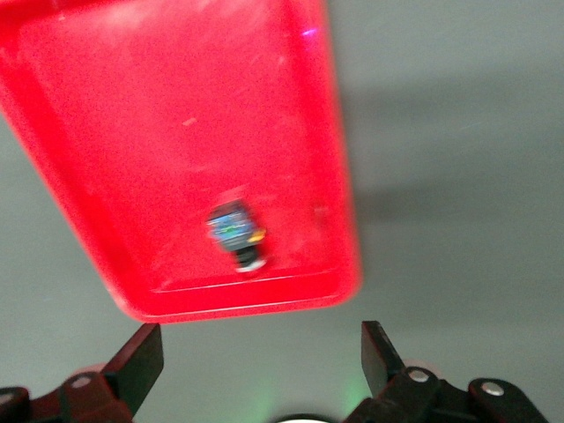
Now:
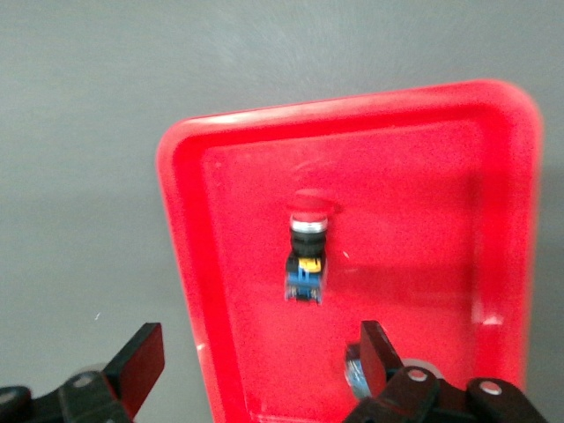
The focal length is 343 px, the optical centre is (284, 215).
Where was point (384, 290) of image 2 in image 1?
[229, 151]
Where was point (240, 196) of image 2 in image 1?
[73, 78]
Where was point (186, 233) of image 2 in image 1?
[25, 121]
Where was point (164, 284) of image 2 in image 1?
[33, 182]
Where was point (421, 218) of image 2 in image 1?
[242, 73]
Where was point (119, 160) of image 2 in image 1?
out of view
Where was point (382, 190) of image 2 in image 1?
[202, 50]
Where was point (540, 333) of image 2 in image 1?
[363, 167]
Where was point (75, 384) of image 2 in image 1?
on the gripper
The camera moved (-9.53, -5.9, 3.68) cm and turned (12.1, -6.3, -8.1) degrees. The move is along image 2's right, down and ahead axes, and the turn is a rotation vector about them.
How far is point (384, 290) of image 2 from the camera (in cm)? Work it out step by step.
In image 1: (229, 151)
Lens distortion: small
Corrected for the turn = (229, 151) rotated by (-12.1, 6.3, 8.1) degrees = (272, 220)
Disparity in x = 272 - 384 = -112 px
Pixels from centre = 272 - 284 = -12 px
Depth = (focal length * move right - pixels from centre * move ahead) / disparity = (343 * (-9.53) - (-12) * 3.68) / (-112) = (-3268.79 - (-44.16)) / (-112) = -3224.63 / (-112) = 28.8 cm
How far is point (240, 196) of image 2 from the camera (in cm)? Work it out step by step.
In image 1: (73, 78)
Lens distortion: small
Corrected for the turn = (73, 78) rotated by (-12.1, 6.3, 8.1) degrees = (147, 139)
Disparity in x = 147 - 240 = -93 px
Pixels from centre = 147 - 284 = -137 px
Depth = (focal length * move right - pixels from centre * move ahead) / disparity = (343 * (-9.53) - (-137) * 3.68) / (-93) = (-3268.79 - (-504.16)) / (-93) = -2764.63 / (-93) = 29.7 cm
